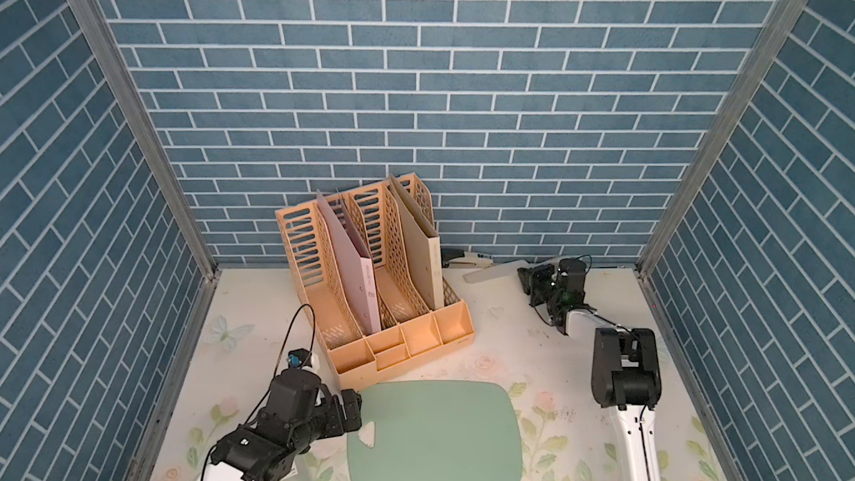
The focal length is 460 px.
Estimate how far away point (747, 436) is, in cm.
90.9
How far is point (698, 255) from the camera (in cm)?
106.1
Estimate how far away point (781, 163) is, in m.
0.825
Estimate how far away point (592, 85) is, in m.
0.905
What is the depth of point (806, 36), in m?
0.773
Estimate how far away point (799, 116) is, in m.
0.788
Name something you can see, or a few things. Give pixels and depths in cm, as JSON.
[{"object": "green cutting board", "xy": [434, 439], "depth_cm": 92.3}, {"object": "pink folder", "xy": [356, 267], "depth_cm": 83.4}, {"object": "beige folder", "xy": [426, 241], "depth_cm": 86.7}, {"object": "peach plastic file organizer", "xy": [366, 260], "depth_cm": 82.5}]
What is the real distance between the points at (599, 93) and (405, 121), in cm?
39.4
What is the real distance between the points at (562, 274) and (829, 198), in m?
0.436
